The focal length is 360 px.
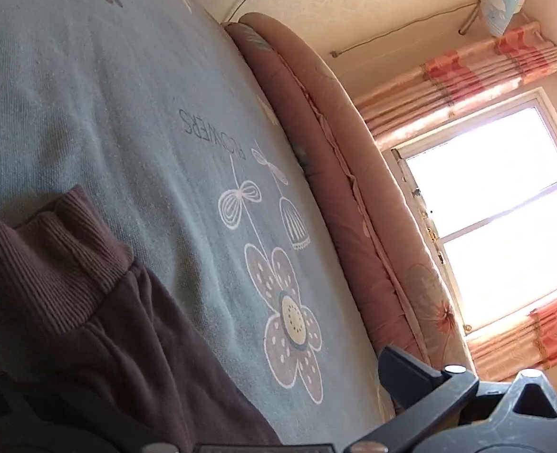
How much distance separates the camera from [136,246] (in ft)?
0.543

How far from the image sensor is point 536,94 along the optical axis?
2.022 meters

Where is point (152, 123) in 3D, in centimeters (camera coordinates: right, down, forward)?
(-9.1, -7.7, 24.1)

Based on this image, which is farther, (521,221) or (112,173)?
(521,221)

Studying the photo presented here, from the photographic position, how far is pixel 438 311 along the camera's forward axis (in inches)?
27.84

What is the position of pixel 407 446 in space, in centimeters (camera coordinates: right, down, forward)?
(2.7, 4.3, 5.8)

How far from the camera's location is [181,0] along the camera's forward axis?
0.531m

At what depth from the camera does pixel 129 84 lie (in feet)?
0.758

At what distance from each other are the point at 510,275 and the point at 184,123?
8.170 feet

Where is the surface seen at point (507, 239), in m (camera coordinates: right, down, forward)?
(1.606, 0.050, 2.107)

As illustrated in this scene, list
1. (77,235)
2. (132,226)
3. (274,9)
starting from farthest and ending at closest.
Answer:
(274,9) > (132,226) > (77,235)

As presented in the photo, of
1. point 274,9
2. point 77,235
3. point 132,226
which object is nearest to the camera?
point 77,235

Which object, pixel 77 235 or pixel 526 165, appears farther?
pixel 526 165

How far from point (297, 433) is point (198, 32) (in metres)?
0.582

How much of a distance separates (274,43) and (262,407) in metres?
0.931

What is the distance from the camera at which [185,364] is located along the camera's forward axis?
0.154m

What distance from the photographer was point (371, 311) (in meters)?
0.723

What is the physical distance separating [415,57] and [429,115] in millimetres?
489

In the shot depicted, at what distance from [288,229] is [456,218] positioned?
2154mm

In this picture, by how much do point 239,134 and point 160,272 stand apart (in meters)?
0.307

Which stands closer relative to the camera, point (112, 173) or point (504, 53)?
point (112, 173)

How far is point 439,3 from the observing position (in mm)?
1809

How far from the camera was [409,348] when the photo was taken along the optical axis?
707mm
